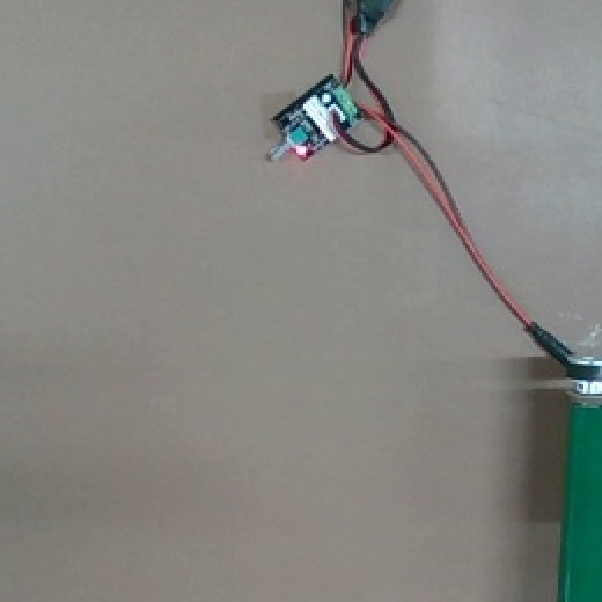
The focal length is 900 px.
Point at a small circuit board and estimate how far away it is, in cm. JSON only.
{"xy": [311, 123], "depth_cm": 58.8}
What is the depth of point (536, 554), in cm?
63.7
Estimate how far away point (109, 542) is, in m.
0.633
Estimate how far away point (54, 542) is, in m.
0.633
